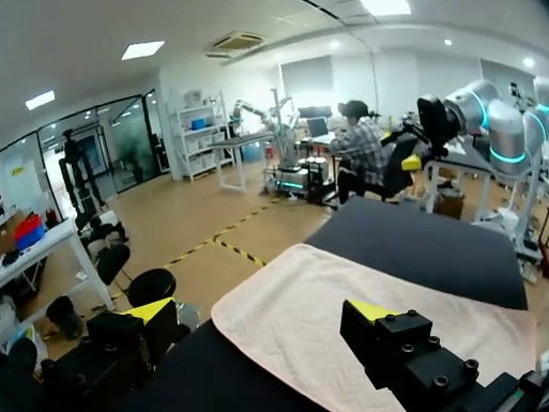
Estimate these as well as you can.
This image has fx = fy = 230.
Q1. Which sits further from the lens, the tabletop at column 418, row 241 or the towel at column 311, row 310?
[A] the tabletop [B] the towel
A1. A

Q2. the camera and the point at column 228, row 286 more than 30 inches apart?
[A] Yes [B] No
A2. A

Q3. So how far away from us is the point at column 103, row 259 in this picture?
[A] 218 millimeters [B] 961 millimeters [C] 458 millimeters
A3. B

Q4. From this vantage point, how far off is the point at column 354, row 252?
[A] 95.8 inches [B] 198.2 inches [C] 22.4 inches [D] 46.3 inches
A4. C

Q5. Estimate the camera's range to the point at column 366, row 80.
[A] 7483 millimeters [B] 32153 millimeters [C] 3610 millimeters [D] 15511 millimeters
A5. C

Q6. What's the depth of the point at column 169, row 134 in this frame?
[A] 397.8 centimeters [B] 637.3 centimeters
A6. A

